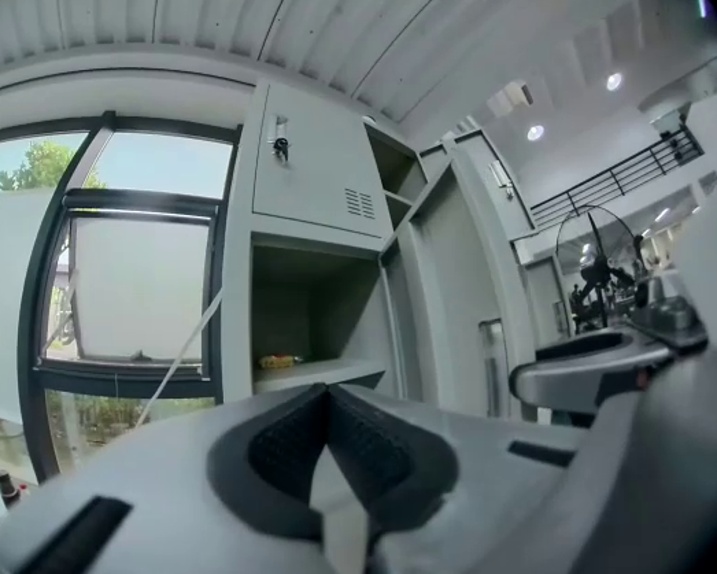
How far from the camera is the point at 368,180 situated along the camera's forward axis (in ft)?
1.442

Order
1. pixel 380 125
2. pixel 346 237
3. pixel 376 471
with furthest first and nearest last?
pixel 380 125
pixel 346 237
pixel 376 471

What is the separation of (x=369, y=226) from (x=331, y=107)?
389mm

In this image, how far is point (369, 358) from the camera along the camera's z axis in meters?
0.431

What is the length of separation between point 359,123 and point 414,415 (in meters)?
0.677

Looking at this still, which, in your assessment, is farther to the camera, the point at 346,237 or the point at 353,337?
the point at 353,337

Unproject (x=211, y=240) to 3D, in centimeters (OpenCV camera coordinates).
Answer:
(-67.4, -21.8, 80.0)

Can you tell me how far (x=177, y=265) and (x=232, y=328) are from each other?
942 mm

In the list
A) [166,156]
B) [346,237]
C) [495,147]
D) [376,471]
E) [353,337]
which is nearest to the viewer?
[376,471]

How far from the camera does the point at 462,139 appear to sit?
600mm

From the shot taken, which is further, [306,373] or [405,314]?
[405,314]

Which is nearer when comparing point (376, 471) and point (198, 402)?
point (376, 471)

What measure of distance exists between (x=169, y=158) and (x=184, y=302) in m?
0.863

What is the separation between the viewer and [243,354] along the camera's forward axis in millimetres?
210

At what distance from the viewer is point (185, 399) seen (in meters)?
0.613

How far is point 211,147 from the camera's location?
0.930 m

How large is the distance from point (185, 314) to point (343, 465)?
3.560ft

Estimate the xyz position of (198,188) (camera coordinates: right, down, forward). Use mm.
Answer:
(-856, -544, 854)

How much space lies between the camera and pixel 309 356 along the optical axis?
26.02 inches

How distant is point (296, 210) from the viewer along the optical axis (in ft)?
1.003

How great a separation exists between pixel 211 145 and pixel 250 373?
56.82 inches

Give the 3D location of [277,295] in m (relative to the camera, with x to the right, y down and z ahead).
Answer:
(-0.266, 0.028, 0.648)

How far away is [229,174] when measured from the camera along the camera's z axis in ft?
2.914
